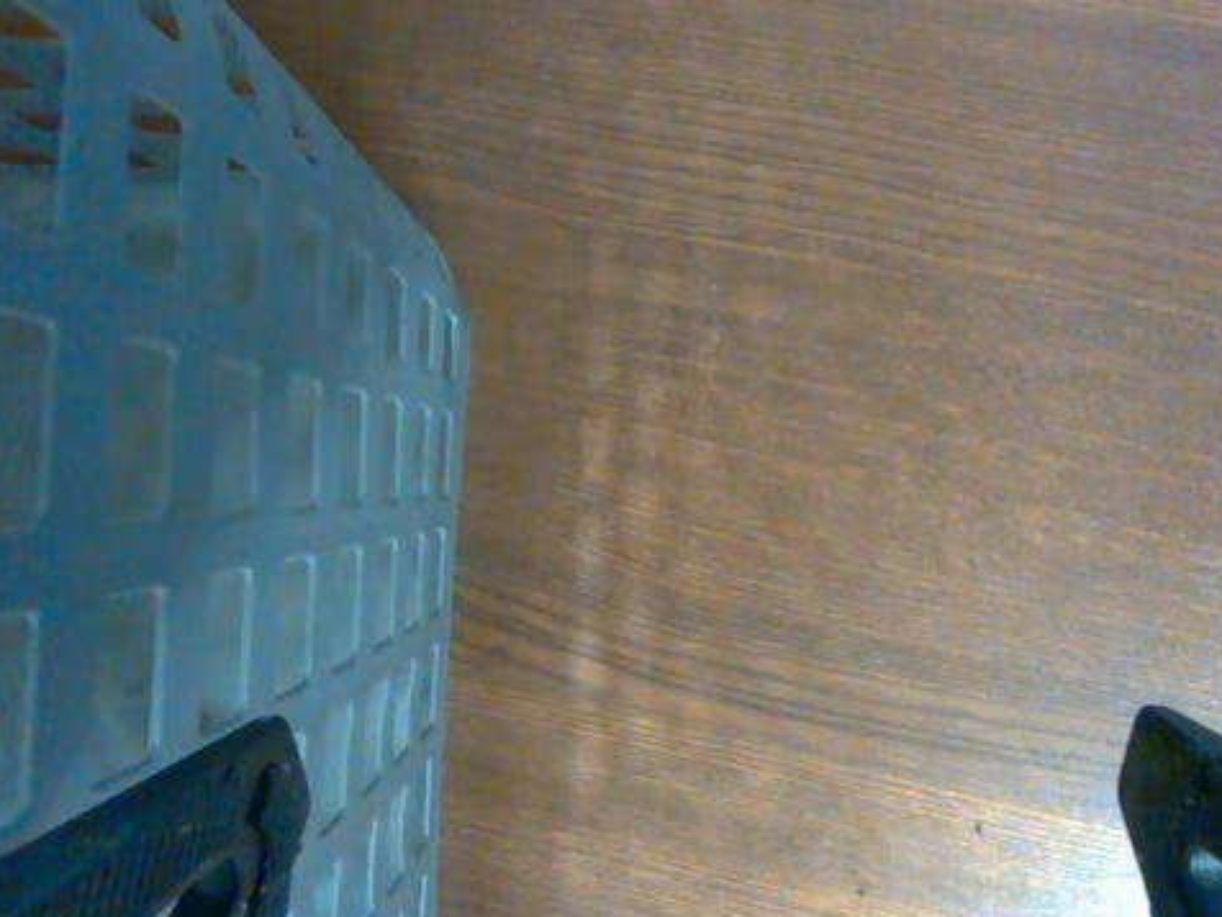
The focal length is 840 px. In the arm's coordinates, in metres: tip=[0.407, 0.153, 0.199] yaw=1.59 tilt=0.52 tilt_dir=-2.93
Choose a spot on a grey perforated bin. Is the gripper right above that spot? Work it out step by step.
Grey perforated bin: pixel (183, 335)
Spot straight below the gripper: (777, 587)
Offset right in the image ≈ -0.085 m
Offset up in the image ≈ 0.054 m
Image right, in the arm's axes = (cos(yaw), sin(yaw)) = (cos(1.59), sin(1.59)) = (-0.019, 1.000)
Image up, in the arm's axes = (-sin(yaw), cos(yaw)) = (-1.000, -0.019)
Move = offset right × image right + offset up × image up = -0.085 × (-0.019, 1.000) + 0.054 × (-1.000, -0.019) = (-0.052, -0.086) m
New position = tip + move = (0.407, 0.153) + (-0.052, -0.086) = (0.355, 0.067) m
Length of the move = √((-0.052)² + (-0.086)²) = 0.100 m
Lined up (within 0.02 m)? 0.100 ≥ 0.02, so no
